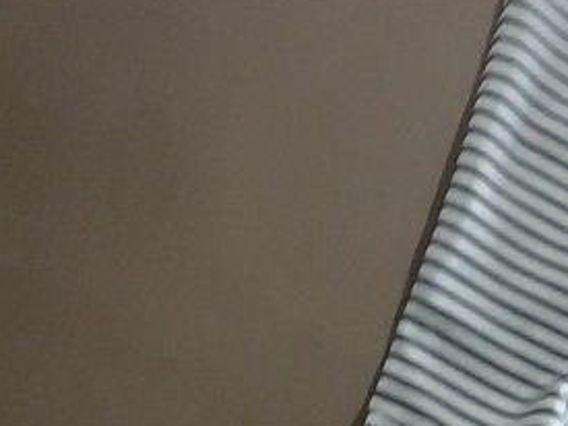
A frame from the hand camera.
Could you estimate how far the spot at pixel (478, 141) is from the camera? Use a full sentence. The scene depth at the spot at pixel (478, 141) is 29.4 centimetres.
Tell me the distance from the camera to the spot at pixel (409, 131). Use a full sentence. From the lens, the spot at pixel (409, 131) is about 29.5 centimetres away.
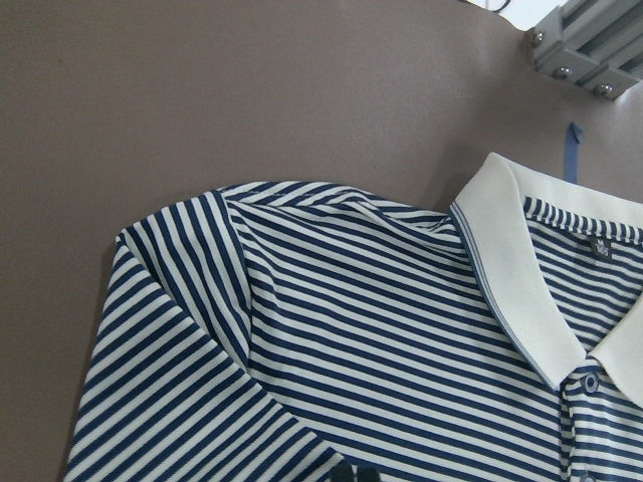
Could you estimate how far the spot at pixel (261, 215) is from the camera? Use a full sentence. The scene depth at the spot at pixel (261, 215) is 20.7 centimetres.
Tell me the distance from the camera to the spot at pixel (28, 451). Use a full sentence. From the lens, the spot at pixel (28, 451) is about 16.4 centimetres away.
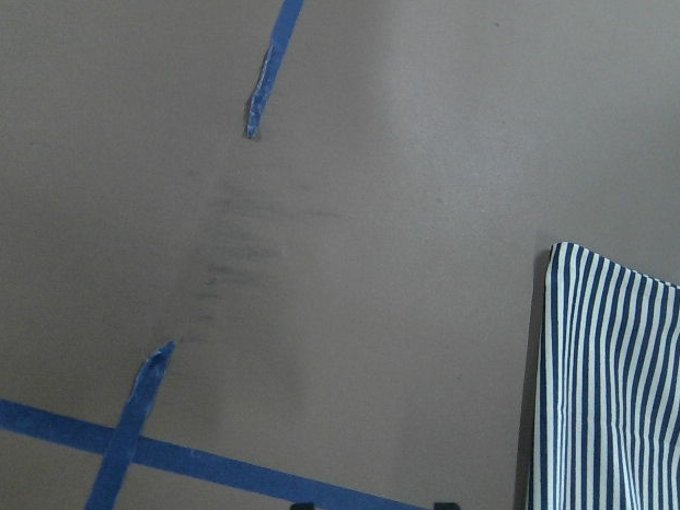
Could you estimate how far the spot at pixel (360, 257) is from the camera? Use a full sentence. The scene depth at the spot at pixel (360, 257) is 24.7 centimetres.
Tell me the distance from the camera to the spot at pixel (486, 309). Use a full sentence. From the lens, the spot at pixel (486, 309) is about 25.9 centimetres away.
